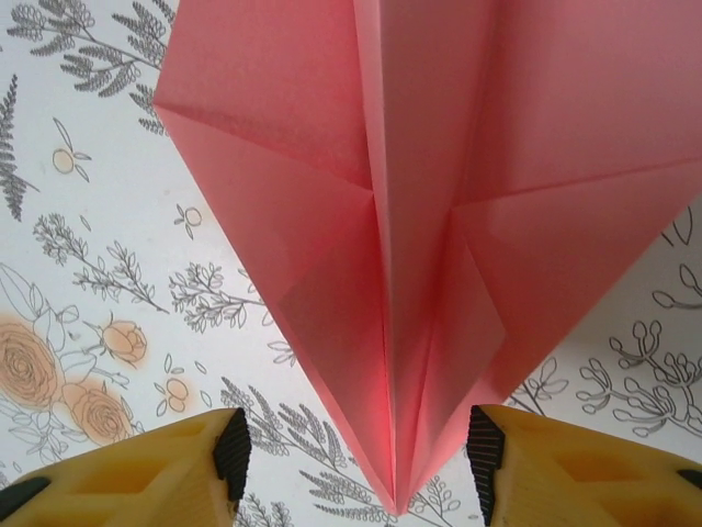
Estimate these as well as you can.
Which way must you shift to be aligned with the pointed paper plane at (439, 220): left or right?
right

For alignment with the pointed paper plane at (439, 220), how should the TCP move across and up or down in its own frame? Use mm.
17 right; 41 up

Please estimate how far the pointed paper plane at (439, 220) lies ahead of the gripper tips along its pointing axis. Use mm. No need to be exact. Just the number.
17

